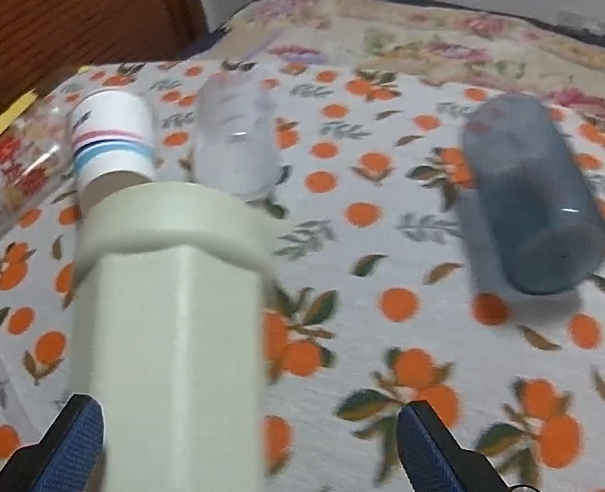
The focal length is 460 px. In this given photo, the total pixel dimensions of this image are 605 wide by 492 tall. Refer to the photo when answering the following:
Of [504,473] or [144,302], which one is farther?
[504,473]

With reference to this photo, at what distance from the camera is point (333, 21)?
1.142 m

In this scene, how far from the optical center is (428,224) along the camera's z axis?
0.867 feet

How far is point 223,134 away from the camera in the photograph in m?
0.263

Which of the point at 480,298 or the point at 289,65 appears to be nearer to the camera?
the point at 480,298

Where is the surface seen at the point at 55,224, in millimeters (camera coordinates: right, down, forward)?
(-181, -19, 300)

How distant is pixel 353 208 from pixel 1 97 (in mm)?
842

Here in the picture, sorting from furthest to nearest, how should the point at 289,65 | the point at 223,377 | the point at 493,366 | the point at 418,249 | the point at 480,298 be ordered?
the point at 289,65 → the point at 418,249 → the point at 480,298 → the point at 493,366 → the point at 223,377

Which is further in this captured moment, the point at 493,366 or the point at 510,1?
the point at 510,1

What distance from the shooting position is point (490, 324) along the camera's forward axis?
216 millimetres

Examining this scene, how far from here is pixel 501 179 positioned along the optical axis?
21.7 cm

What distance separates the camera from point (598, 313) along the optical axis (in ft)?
0.695

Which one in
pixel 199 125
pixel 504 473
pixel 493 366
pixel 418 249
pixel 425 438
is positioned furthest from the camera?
pixel 199 125

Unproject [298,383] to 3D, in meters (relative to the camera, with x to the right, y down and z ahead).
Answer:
(-0.001, 0.063, 0.205)

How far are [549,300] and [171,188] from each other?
19.9cm

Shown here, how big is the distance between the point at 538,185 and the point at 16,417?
0.294 m

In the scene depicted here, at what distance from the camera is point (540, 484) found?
159 mm

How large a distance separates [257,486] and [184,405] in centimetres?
3.6

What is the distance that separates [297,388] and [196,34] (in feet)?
4.641

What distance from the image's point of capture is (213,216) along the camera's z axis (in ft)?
0.551

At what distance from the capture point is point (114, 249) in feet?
0.510

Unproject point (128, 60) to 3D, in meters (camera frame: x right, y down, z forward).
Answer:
(-0.451, -0.505, 1.085)

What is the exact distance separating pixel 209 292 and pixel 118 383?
45 mm
